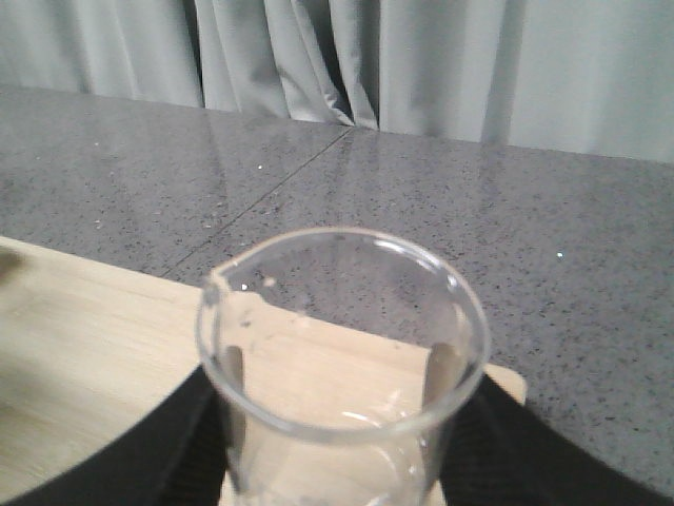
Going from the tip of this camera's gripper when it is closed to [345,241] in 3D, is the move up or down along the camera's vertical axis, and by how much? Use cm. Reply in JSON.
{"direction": "up", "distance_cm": 3.2}

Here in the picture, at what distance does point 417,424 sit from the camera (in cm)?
7.5

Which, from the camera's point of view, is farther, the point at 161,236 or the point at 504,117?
the point at 504,117

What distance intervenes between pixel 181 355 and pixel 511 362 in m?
0.153

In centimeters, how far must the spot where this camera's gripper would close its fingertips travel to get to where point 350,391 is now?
1.0

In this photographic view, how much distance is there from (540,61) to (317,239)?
17.76 inches

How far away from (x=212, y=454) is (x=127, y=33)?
0.651m

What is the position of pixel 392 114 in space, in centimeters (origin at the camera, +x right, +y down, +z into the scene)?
(5.2, -13.0, 52.9)

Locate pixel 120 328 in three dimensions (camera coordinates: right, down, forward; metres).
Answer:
(-0.105, 0.041, 0.248)

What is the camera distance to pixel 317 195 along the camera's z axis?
411mm

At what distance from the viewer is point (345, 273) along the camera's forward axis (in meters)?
0.105

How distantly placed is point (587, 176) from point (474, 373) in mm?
384

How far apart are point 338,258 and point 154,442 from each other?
4.6 centimetres

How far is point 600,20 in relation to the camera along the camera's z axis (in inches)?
16.92

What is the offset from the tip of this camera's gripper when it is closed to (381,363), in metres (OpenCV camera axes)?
(0.009, -0.003, 0.003)

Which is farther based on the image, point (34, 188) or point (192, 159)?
point (192, 159)

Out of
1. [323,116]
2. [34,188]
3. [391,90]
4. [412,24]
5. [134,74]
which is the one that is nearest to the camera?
[34,188]

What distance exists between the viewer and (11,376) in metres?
0.223

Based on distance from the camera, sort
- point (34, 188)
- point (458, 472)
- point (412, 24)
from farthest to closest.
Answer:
point (412, 24), point (34, 188), point (458, 472)

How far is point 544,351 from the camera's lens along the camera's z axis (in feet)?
0.826

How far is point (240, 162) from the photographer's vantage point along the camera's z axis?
1.556 ft

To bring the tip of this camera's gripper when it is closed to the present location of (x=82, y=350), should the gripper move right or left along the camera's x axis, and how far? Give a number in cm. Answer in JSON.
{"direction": "left", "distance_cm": 11.8}

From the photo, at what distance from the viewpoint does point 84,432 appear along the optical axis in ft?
0.642

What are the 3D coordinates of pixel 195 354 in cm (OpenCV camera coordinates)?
(-6.5, 5.0, 23.1)

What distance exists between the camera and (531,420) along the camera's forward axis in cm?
8.4

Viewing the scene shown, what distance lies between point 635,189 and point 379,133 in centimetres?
24.0

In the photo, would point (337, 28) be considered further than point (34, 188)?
Yes
